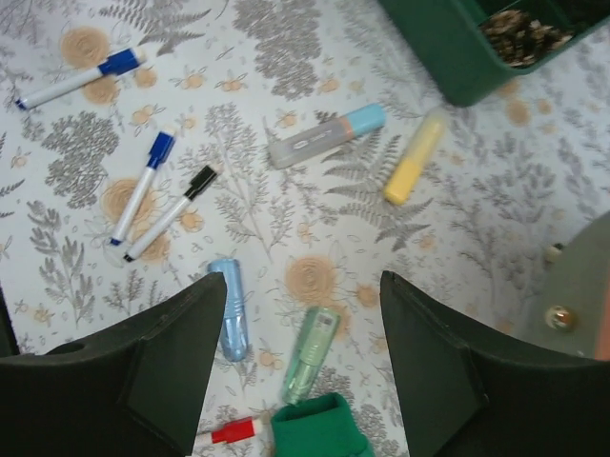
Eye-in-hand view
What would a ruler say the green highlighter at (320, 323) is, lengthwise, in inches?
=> 3.3in.
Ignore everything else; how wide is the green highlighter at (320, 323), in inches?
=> 1.0in.
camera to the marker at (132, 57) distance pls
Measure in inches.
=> 12.9in.
